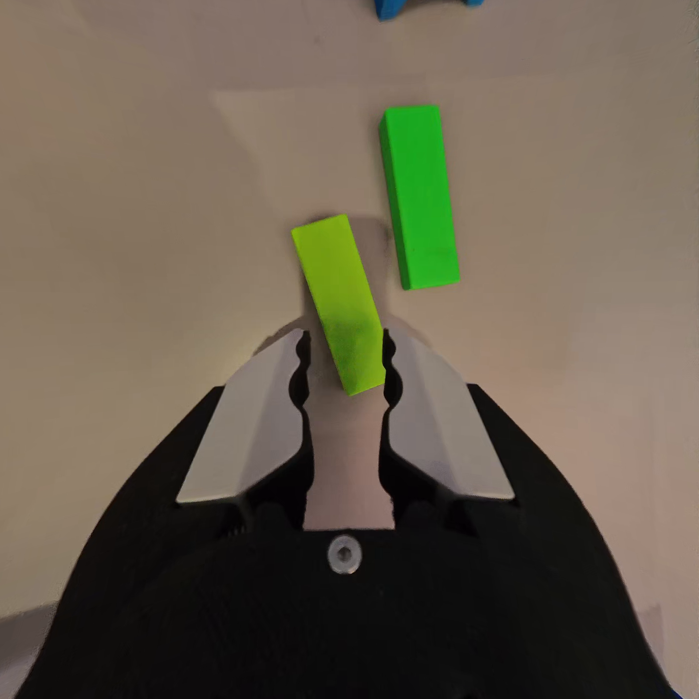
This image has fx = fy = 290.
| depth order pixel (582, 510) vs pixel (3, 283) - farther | Pixel (3, 283). |
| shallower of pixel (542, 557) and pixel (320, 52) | Pixel (542, 557). |
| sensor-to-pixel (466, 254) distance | 175 mm. |
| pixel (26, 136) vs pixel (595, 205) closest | Pixel (26, 136). |
